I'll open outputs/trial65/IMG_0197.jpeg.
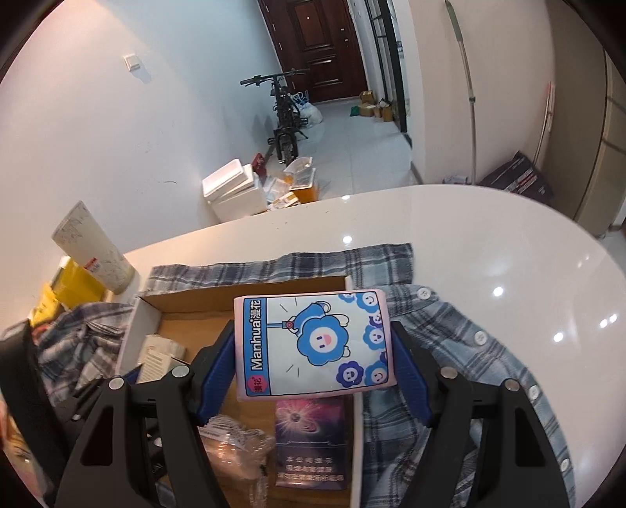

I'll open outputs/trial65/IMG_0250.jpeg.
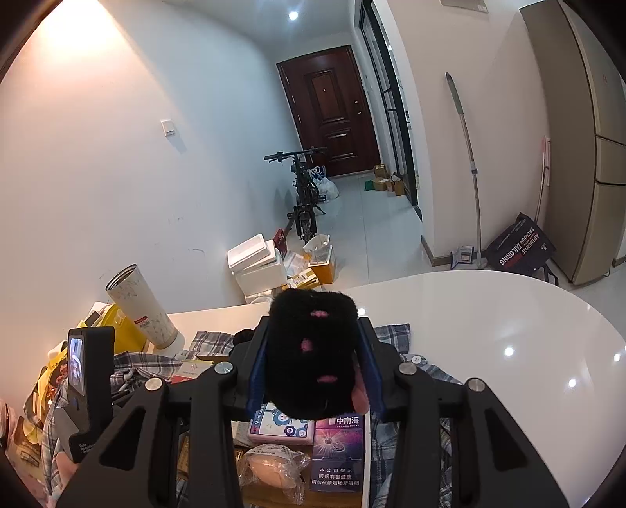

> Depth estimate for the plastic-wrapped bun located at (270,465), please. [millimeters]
166
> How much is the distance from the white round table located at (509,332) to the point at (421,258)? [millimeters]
1466
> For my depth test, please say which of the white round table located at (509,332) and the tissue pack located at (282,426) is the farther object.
white round table
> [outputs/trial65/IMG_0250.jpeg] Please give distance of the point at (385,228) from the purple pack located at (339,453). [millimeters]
2077
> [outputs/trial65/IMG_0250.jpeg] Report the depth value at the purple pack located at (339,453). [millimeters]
176
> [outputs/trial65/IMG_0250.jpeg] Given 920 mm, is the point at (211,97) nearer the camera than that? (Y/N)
N
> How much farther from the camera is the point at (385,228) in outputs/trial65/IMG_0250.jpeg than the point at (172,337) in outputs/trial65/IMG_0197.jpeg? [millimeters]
1862
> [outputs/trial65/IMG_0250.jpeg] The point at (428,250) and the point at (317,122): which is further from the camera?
point at (317,122)
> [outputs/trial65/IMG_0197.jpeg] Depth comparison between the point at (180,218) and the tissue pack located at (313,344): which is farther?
point at (180,218)
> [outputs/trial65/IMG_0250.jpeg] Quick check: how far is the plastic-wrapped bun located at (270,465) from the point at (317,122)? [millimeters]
4020
